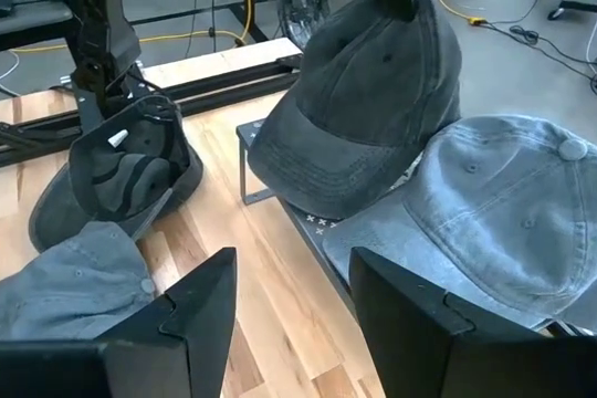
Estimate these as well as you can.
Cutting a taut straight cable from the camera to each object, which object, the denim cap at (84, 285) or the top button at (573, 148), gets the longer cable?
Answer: The denim cap
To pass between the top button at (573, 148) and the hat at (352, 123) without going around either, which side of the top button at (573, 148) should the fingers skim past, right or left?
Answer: Left
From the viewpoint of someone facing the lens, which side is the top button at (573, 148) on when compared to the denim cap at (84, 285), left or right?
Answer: Left
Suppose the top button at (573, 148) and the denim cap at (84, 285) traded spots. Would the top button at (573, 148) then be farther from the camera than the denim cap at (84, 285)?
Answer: Yes
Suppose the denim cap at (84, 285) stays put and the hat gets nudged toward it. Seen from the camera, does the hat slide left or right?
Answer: Left
